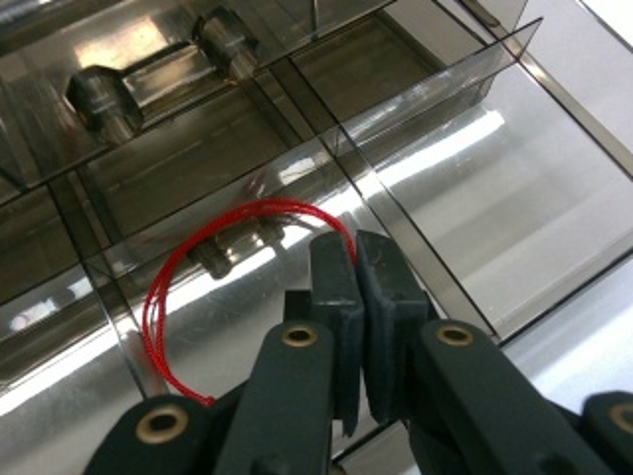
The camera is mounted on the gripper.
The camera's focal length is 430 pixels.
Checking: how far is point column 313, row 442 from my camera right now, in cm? 5.0 centimetres
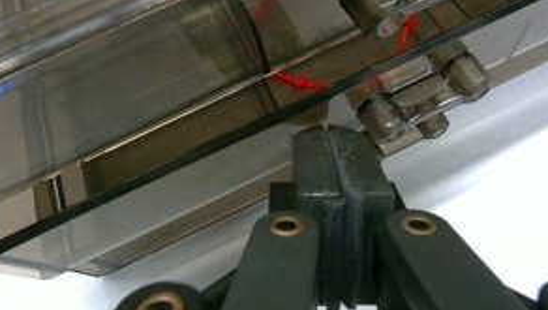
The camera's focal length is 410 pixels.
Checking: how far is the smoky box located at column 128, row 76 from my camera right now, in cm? 7.5 centimetres
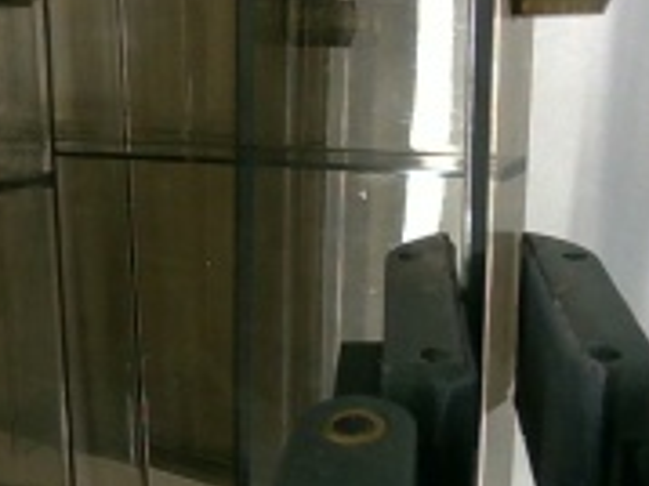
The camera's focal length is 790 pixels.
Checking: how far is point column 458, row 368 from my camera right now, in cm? 7.5 centimetres
